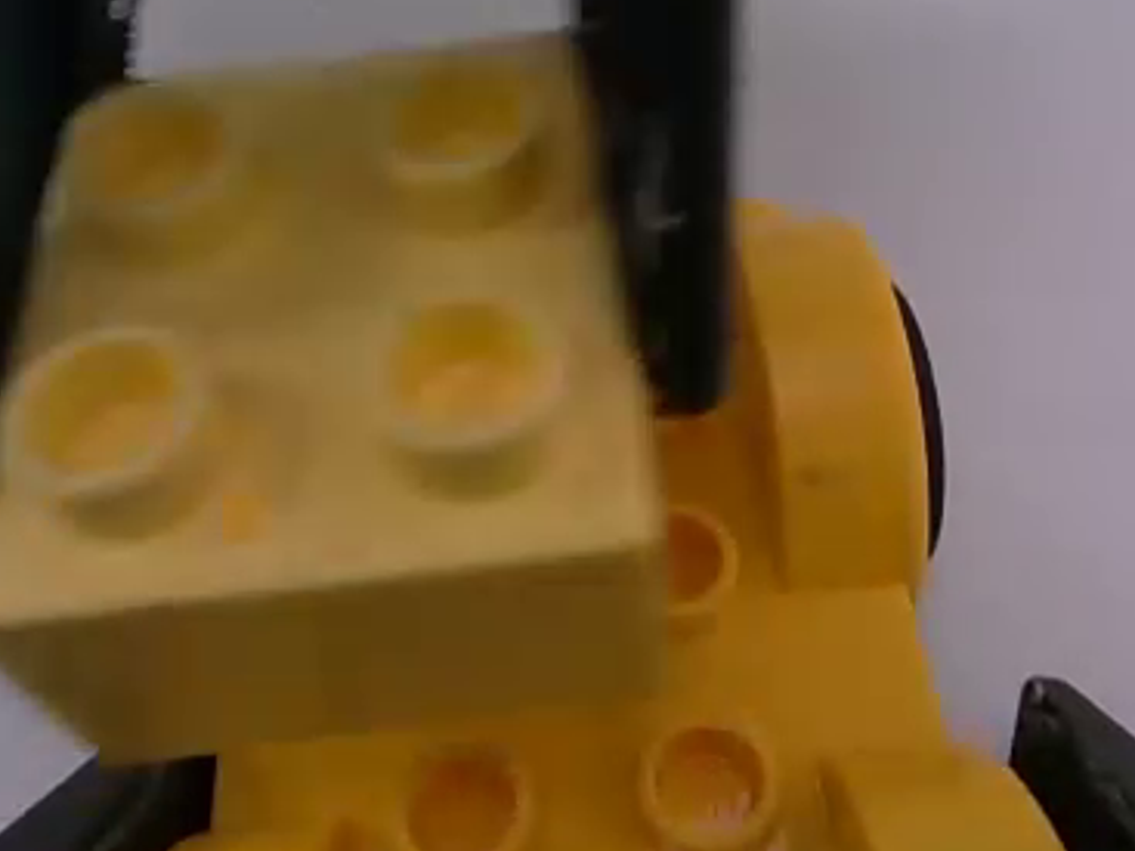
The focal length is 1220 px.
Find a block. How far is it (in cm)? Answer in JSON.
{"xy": [320, 481], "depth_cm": 5.9}
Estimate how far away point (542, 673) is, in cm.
6.7
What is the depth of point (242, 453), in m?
0.06
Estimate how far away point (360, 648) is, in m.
0.06
